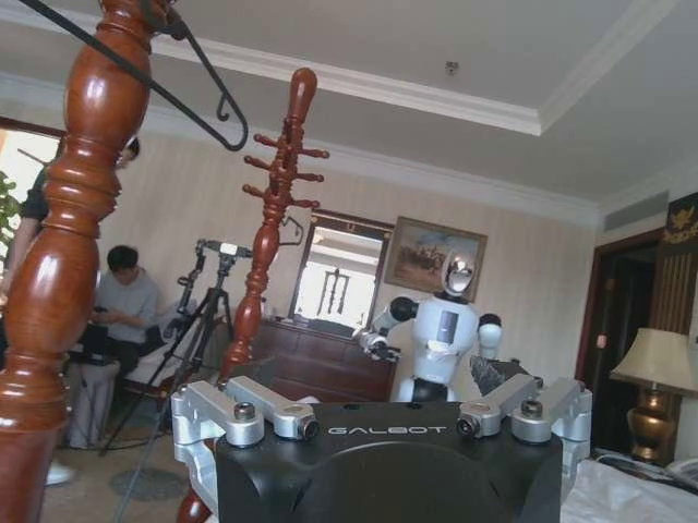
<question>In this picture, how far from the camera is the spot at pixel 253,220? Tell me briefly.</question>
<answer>3.8 m from the camera.</answer>
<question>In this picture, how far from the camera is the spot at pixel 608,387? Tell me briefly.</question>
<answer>3.5 m from the camera.</answer>
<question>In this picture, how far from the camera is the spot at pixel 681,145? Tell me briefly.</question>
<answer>2.7 m from the camera.</answer>
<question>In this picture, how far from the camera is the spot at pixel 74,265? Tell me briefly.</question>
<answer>0.5 m from the camera.</answer>
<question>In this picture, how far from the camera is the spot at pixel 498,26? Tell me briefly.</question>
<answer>2.2 m from the camera.</answer>
